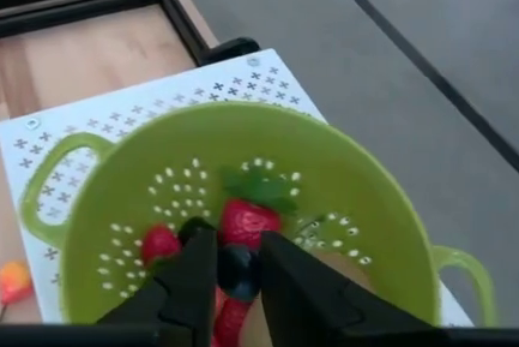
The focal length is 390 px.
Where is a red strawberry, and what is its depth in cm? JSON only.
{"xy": [247, 219], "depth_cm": 20.0}
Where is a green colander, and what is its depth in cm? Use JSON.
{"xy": [155, 184], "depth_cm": 20.1}
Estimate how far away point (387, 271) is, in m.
0.17
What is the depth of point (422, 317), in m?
0.15
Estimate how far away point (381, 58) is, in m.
1.69
